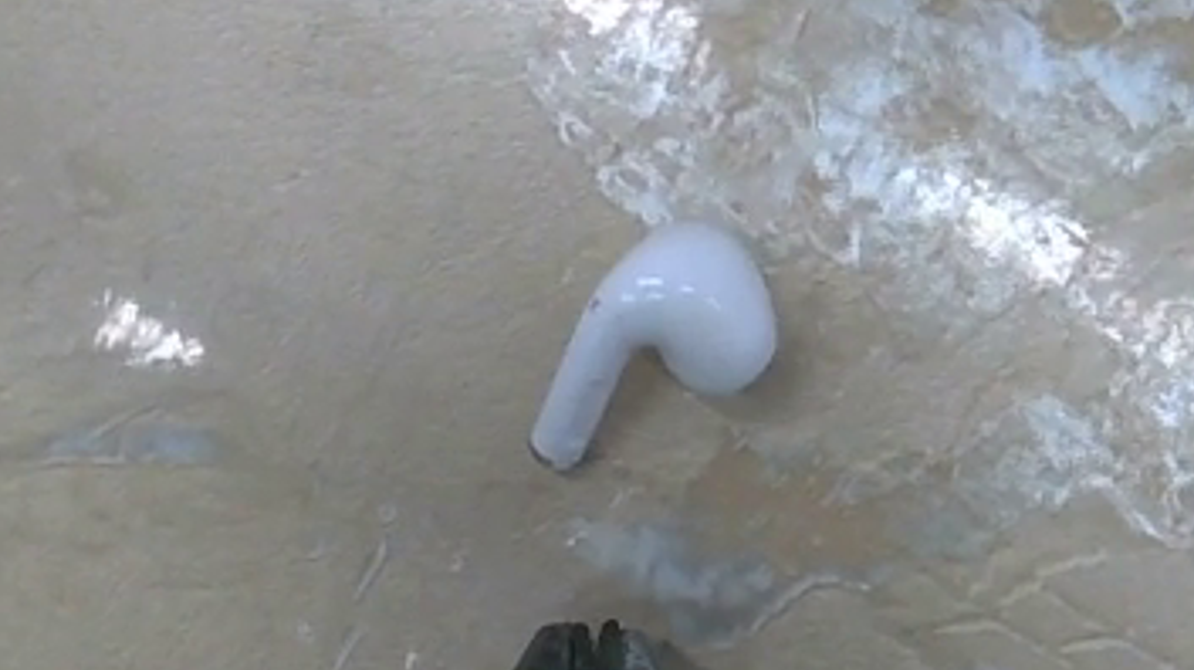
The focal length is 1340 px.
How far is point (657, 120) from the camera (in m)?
0.147
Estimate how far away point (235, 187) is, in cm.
15.7
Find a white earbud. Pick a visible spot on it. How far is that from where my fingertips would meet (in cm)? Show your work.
Where the fingertips would meet: pixel (596, 658), depth ~ 14.9 cm
White earbud: pixel (684, 292), depth ~ 13.7 cm
Ahead = object depth - fingertip depth = 13.7 - 14.9 = -1.2 cm
Right of the fingertips ~ 0.9 cm
Down from the fingertips ~ -3.9 cm
Straight-line distance = sqrt(ahead**2 + right**2 + down**2) = sqrt((-1.2)**2 + 0.9**2 + (-3.9)**2) = 4.2 cm
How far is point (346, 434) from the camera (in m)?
0.157
